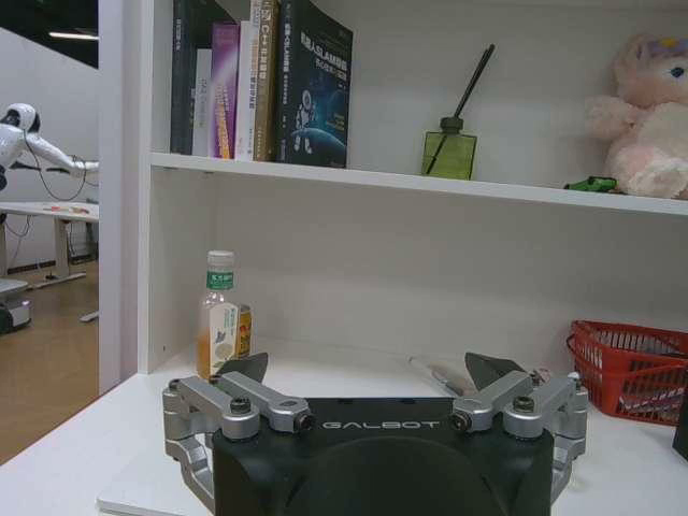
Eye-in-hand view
In the real scene, the red basket @ (634, 367) and the small bottle @ (217, 328) are separated by 621 mm, point to point.
Point (526, 144) appears at a camera distance of 749 mm.
Point (621, 498) sits 466 mm from the camera.
From the viewpoint of this photo, the red basket @ (634, 367) is 622 mm away.
